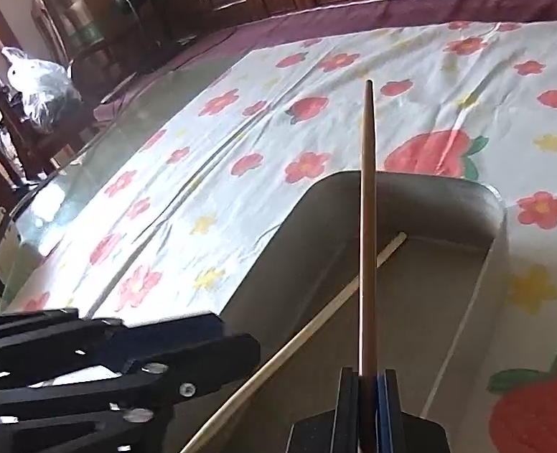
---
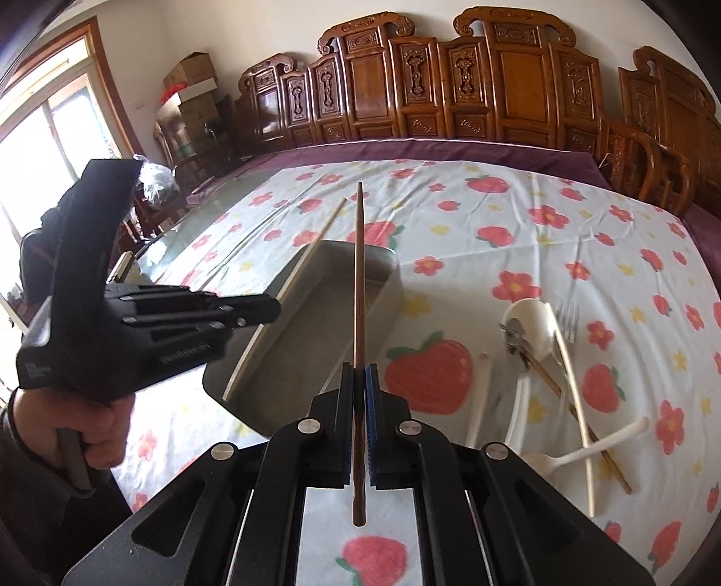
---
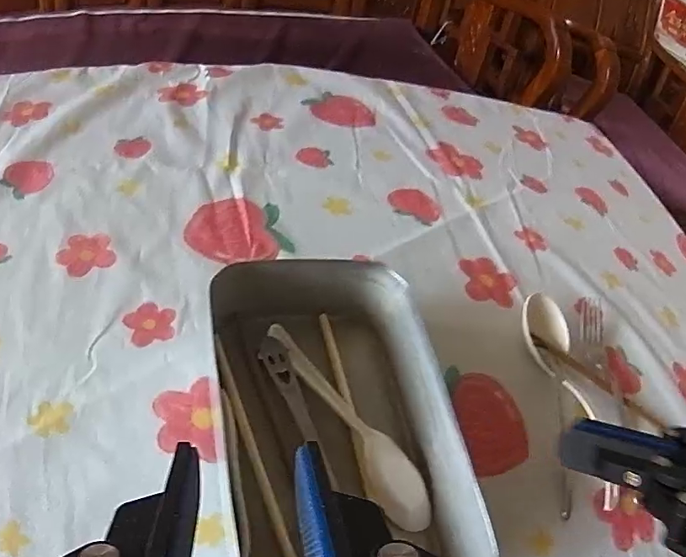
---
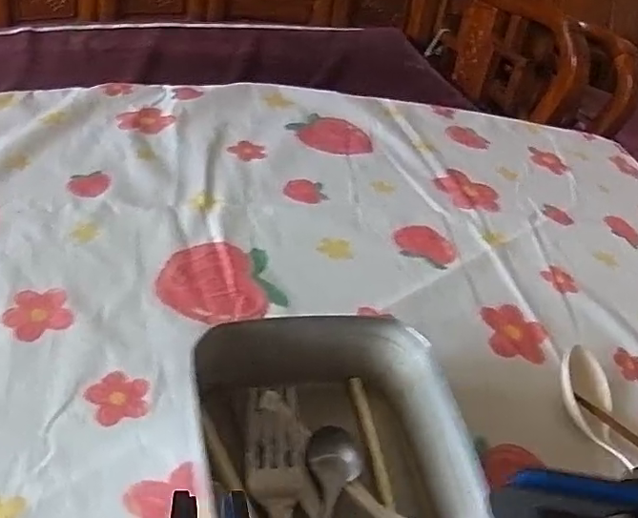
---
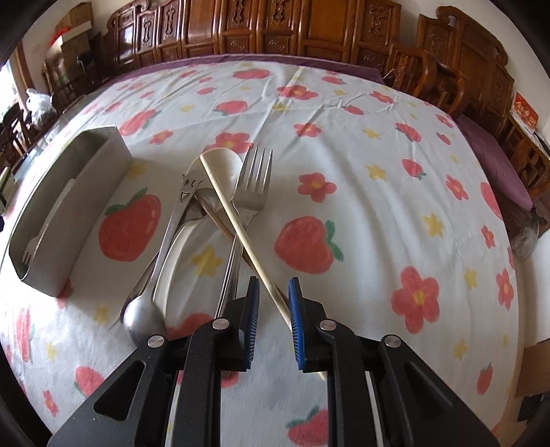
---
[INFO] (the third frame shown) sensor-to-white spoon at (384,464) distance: 270 millimetres.
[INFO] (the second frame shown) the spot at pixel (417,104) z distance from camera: 967 millimetres.
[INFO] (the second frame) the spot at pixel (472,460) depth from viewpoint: 69 millimetres.
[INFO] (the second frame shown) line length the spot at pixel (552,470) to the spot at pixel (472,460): 155 millimetres.
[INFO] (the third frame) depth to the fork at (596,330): 425 millimetres.
